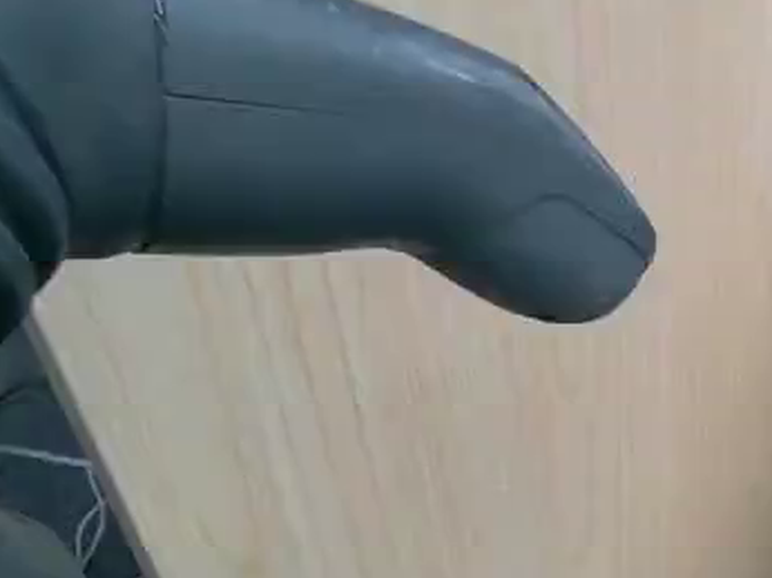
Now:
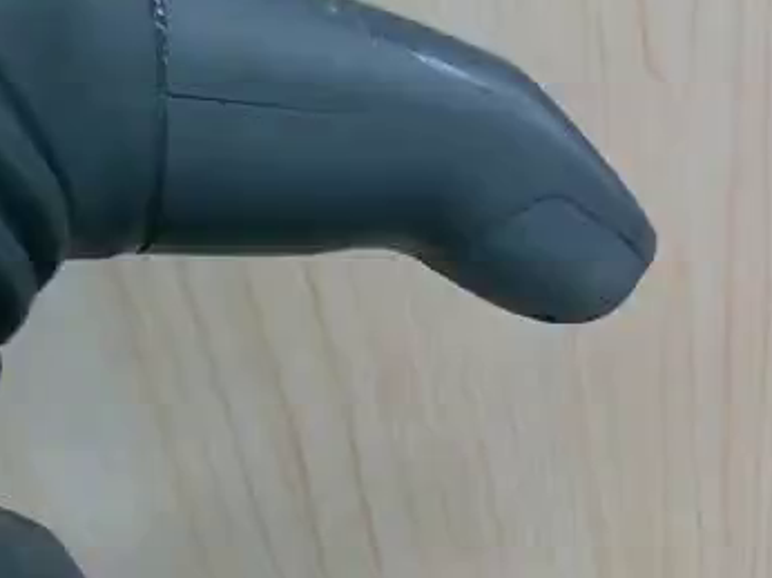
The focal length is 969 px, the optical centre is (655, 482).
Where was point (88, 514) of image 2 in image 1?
[117, 285]
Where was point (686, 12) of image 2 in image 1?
out of view
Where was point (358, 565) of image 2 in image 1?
[323, 341]
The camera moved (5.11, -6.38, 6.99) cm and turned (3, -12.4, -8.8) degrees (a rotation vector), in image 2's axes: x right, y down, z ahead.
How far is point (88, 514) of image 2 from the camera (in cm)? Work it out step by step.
Match in image 1: (117, 285)
Lens distortion: small
Without the rotation = (117, 285) rotated by (-3, 12.4, 8.8) degrees = (397, 295)
Shift in x = 397 - 88 = 309 px
Pixels from centre = 397 - 655 = -258 px
Depth = (focal length · move right - pixels from centre · move ahead) / shift = (969 · 5.11 - (-258) · 6.99) / 309 = (4951.59 - (-1803.42)) / 309 = 6755.01 / 309 = 21.9 cm
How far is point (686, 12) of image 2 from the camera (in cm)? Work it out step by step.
Match in image 1: out of view, so can't triangulate
Depth by eye ≈ 24.8 cm
